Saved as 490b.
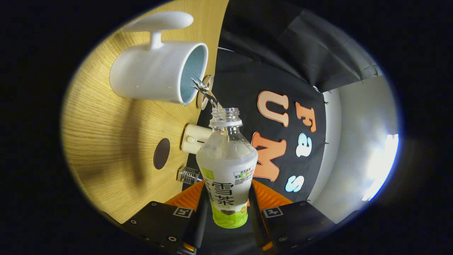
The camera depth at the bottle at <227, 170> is 8.6 cm.
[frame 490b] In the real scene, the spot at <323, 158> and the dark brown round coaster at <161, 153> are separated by 156.5 cm, point to point.
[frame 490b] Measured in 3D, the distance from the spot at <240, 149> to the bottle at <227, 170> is 2.2 cm.
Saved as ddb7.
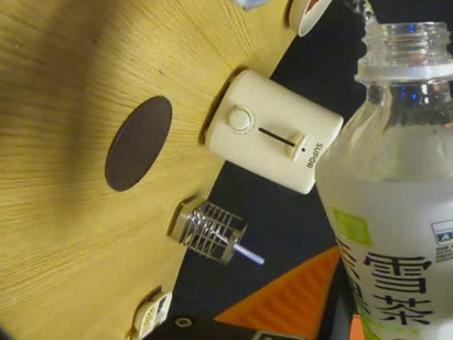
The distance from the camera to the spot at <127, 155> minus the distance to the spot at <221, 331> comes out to 19.6 cm.
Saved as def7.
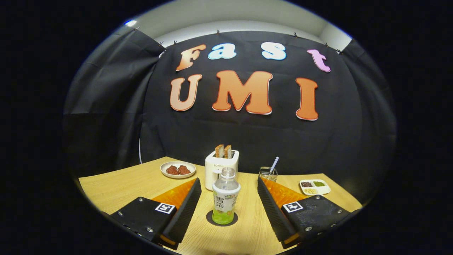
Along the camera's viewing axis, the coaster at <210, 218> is 21.7 cm out.
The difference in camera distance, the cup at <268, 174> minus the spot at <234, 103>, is -18.9 cm.
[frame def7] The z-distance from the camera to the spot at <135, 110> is 76.9 cm.
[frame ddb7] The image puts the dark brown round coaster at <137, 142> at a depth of 29.8 cm.
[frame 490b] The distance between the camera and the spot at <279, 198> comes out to 8.6 cm.
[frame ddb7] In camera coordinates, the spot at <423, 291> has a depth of 9.4 cm.
